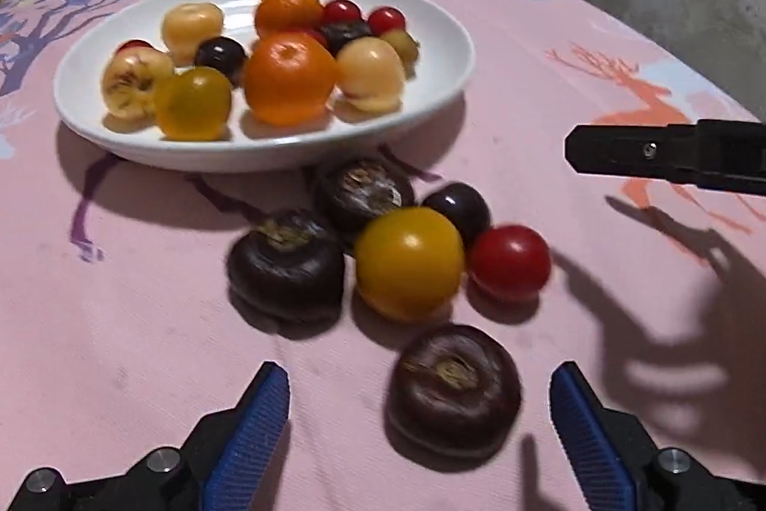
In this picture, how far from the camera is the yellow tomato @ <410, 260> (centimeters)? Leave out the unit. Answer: 14.1
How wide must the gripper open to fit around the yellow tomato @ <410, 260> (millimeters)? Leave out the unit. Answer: 35
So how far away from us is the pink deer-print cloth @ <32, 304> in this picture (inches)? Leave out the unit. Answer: 5.3
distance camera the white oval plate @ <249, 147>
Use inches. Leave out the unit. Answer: 6.2
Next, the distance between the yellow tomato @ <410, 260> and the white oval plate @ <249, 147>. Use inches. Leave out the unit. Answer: 3.0
